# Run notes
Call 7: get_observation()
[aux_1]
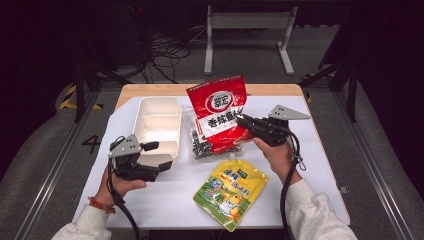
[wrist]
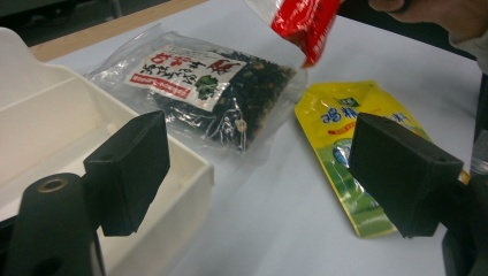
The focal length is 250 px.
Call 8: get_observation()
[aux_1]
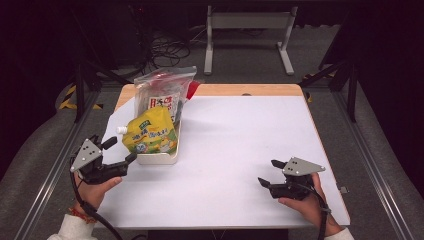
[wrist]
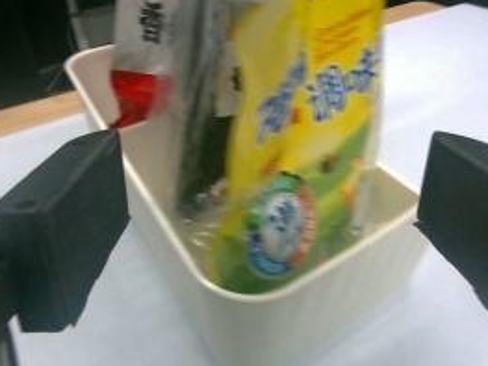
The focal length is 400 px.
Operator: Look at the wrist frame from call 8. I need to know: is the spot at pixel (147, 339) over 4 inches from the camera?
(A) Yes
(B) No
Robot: (A)
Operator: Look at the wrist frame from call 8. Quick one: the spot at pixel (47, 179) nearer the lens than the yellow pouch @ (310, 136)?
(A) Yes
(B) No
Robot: (A)
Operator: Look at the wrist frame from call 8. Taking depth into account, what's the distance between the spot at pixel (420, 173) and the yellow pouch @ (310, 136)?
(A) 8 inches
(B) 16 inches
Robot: (A)
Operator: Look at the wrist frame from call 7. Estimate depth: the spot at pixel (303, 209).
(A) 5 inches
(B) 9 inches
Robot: (B)
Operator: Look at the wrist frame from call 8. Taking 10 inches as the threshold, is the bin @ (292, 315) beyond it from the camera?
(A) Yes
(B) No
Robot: (B)
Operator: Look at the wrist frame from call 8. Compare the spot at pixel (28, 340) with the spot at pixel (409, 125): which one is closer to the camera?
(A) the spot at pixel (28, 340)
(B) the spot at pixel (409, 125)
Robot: (A)
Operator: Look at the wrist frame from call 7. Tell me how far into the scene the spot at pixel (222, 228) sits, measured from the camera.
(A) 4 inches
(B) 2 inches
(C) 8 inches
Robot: (C)
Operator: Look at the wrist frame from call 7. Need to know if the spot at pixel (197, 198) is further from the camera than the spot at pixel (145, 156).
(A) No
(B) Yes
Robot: (B)
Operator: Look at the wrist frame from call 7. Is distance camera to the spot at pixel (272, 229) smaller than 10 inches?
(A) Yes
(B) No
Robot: (A)
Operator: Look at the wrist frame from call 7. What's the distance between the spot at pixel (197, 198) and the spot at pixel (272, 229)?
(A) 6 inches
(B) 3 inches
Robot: (B)
